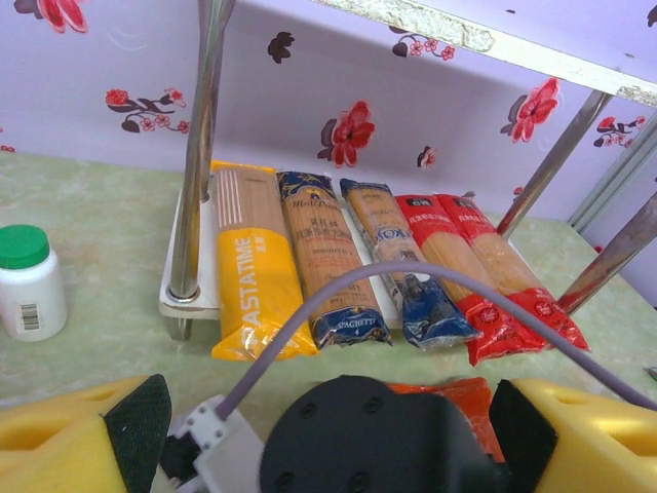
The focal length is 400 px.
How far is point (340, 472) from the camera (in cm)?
12.6
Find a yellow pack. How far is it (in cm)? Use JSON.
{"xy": [257, 271], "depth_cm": 38.2}
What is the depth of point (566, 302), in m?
0.500
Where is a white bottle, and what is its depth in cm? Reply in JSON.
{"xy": [33, 303], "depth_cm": 34.0}
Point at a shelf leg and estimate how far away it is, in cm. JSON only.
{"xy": [638, 233], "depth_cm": 43.1}
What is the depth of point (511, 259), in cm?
53.6
